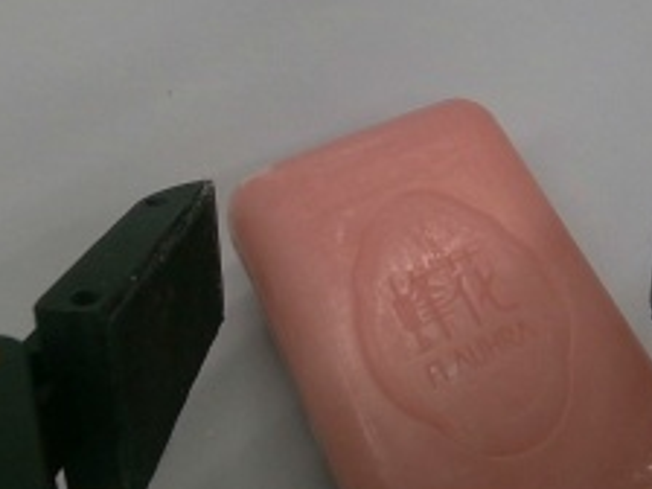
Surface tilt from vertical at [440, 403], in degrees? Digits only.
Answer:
87
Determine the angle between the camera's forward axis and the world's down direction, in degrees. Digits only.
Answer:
21
